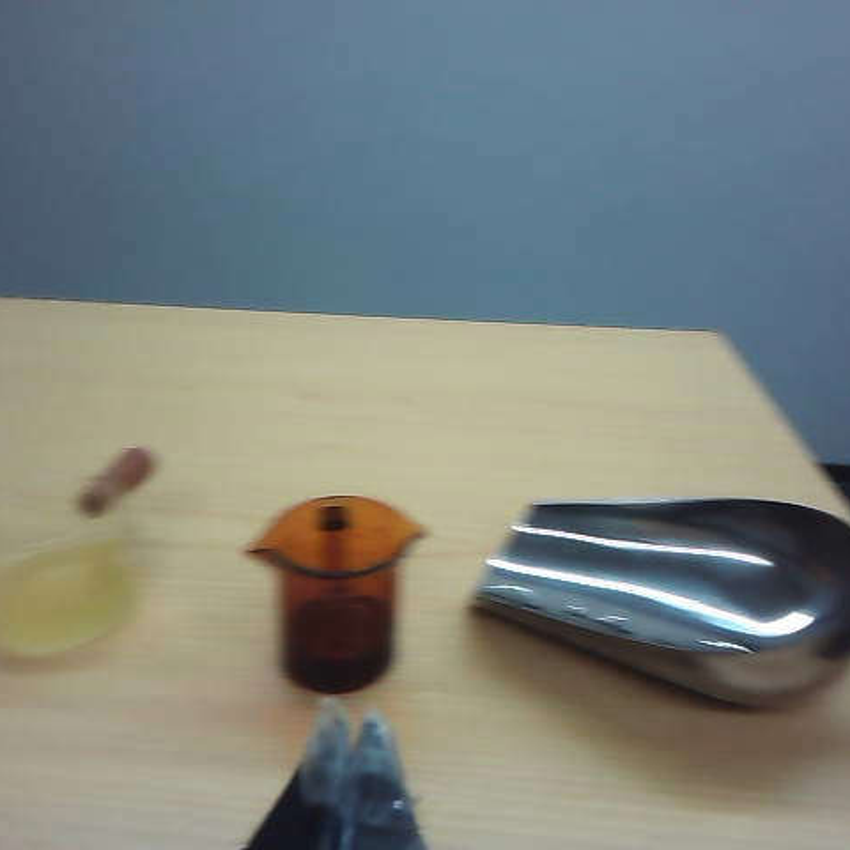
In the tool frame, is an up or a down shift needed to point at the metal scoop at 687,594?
down
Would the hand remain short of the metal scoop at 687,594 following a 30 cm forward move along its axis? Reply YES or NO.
NO
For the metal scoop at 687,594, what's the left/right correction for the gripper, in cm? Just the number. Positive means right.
+12.0
